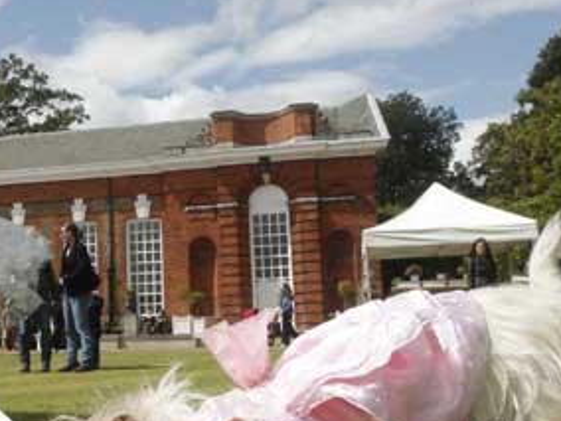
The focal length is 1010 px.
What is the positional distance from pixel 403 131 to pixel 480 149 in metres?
16.6

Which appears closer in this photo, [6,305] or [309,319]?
[6,305]

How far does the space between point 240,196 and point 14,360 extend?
19920 millimetres

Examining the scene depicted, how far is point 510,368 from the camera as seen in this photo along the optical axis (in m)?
2.71

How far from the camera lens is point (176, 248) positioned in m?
39.2

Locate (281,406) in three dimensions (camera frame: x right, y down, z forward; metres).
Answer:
(0.00, 0.47, 2.48)

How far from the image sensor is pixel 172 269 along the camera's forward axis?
39.3 metres

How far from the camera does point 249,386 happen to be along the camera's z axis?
2.75 metres

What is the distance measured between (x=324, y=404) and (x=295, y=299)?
115 ft

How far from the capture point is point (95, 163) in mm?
40115

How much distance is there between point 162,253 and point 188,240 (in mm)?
1254

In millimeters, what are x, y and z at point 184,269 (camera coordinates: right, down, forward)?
(-3709, 2294, 39101)

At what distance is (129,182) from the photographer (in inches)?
1576

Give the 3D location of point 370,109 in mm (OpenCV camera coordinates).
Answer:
(3480, -3953, 40139)

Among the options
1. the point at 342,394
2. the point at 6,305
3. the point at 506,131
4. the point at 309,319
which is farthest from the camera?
the point at 506,131

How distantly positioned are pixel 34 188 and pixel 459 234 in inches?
1057

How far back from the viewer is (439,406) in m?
2.57

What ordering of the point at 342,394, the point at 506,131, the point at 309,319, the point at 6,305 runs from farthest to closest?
the point at 506,131, the point at 309,319, the point at 6,305, the point at 342,394

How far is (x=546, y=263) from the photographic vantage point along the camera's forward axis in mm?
3123

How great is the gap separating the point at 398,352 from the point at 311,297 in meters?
34.9

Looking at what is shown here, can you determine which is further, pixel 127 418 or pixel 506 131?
pixel 506 131

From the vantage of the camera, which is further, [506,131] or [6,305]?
[506,131]

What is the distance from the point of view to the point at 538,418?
2.67 metres
